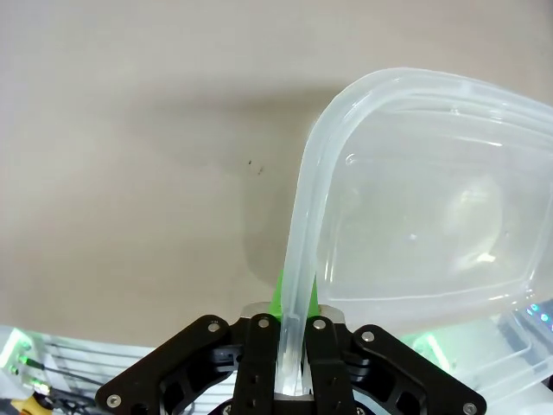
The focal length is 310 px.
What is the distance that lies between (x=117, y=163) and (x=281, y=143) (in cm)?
10.4

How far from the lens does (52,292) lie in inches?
8.16

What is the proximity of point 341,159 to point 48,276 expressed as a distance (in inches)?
9.39

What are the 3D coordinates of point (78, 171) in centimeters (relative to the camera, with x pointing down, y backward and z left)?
(-2.7, -17.7, 13.1)

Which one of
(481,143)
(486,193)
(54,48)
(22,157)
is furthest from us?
(486,193)

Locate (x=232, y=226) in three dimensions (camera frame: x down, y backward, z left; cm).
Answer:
(1.0, -20.3, 2.9)

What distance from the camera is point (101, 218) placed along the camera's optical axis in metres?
0.191

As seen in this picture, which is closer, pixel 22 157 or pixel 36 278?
pixel 22 157

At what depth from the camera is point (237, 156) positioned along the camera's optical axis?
18.7 cm

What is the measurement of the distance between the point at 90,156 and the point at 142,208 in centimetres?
4.9

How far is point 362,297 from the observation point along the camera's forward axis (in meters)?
0.230

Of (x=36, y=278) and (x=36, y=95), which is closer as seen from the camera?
(x=36, y=95)

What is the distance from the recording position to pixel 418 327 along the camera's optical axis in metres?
0.242

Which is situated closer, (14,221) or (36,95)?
(36,95)

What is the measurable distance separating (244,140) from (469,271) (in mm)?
226

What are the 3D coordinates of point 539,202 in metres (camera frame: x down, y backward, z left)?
(-0.009, -0.228, -0.255)

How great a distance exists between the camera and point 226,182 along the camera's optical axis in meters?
0.192

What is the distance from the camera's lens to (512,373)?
295mm

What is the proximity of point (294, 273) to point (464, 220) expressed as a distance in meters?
0.177

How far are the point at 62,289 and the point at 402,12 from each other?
32.1cm

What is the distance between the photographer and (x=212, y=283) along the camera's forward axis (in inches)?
8.57

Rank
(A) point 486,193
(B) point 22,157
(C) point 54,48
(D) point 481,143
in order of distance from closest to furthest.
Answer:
1. (C) point 54,48
2. (B) point 22,157
3. (D) point 481,143
4. (A) point 486,193

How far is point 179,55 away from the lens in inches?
6.32
